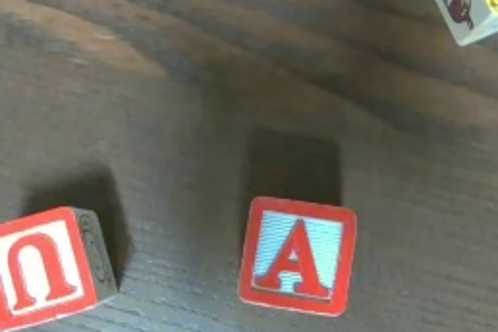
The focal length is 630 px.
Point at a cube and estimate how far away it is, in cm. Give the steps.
Pixel: (49, 276)
Edges: (33, 214), (58, 317)
Apparent size = √((58 − 33)² + (317 − 214)²) = 106 px
Real size ≈ 3.0 cm
Depth = focal length × real size ÷ apparent size = 630 × 3.0 ÷ 106 = 17.8 cm
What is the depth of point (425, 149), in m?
0.206
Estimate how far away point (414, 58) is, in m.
0.209
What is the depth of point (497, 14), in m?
0.179
